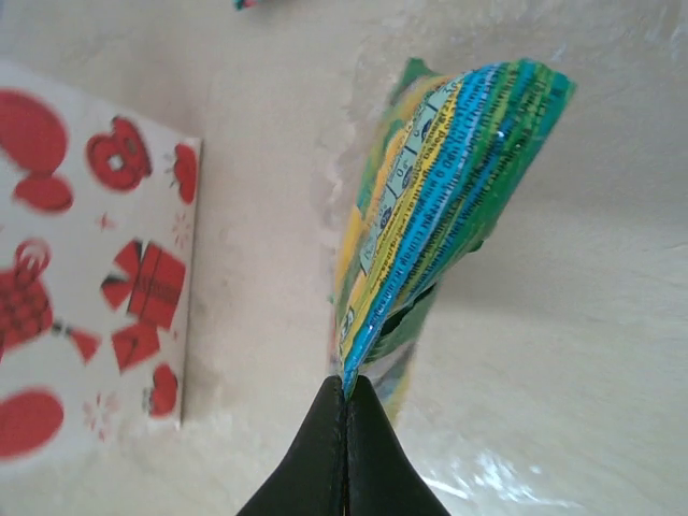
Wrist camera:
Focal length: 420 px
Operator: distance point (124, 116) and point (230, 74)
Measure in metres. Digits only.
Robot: 0.087
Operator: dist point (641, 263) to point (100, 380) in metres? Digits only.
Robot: 0.273
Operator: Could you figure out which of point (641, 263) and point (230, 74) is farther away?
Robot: point (230, 74)
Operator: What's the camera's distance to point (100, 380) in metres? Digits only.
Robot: 0.229
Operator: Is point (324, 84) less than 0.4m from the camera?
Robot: Yes
